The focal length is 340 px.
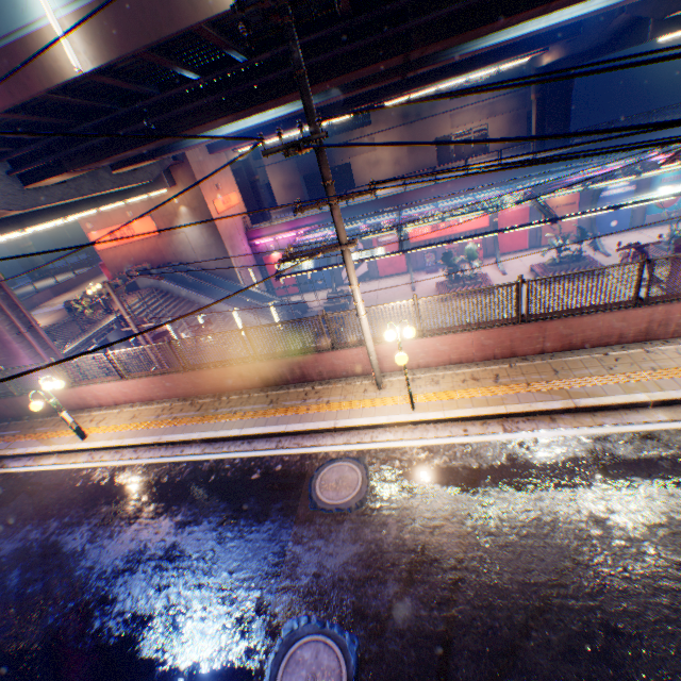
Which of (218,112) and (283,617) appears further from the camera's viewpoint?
(218,112)

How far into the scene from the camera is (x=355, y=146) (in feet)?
13.8

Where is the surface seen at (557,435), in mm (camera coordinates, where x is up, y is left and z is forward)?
(-1998, -4543, 7145)

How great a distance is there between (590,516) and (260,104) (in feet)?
47.7

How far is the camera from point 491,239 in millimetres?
29609

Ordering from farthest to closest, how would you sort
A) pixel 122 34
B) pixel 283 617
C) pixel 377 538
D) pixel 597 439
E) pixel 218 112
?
1. pixel 218 112
2. pixel 122 34
3. pixel 597 439
4. pixel 377 538
5. pixel 283 617

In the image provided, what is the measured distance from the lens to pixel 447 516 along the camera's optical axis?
631 centimetres

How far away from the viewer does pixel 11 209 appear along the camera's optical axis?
14.0 metres

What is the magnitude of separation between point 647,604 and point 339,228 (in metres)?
7.79

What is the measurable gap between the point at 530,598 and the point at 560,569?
0.67 metres

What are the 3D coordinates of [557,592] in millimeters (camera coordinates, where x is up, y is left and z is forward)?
(-3681, -3167, 4980)

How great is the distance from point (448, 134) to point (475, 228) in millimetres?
21937

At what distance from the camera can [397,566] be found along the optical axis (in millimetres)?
5812

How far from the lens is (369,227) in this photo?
30438mm

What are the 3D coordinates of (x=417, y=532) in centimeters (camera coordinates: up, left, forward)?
(-350, -141, 620)

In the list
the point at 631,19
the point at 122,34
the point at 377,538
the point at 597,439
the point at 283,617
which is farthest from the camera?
the point at 631,19

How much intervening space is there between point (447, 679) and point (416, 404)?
507 centimetres

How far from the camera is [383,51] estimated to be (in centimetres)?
1066

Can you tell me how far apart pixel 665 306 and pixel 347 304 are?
824 inches

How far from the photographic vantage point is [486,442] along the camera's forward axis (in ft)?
24.5

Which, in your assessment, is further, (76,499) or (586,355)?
(76,499)

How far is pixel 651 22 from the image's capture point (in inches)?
695
